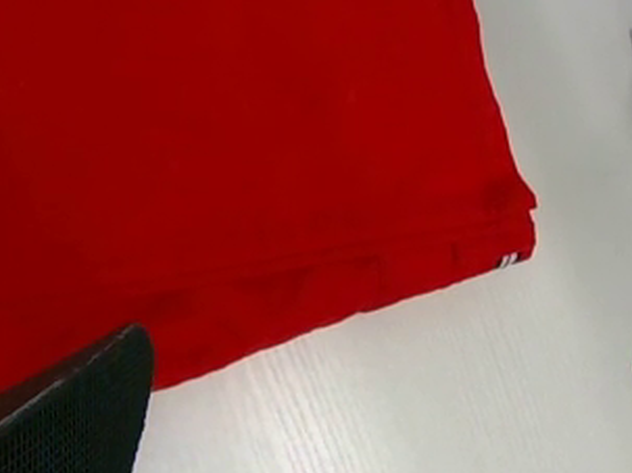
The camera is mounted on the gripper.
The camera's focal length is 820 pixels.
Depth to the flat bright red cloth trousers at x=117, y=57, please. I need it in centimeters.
35.1 centimeters

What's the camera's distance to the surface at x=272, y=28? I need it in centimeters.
38.4 centimeters

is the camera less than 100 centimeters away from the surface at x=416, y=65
Yep

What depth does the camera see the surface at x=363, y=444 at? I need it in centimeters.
38.6 centimeters

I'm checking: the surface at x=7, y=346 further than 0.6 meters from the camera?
Nope

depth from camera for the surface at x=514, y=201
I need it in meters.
0.409 meters

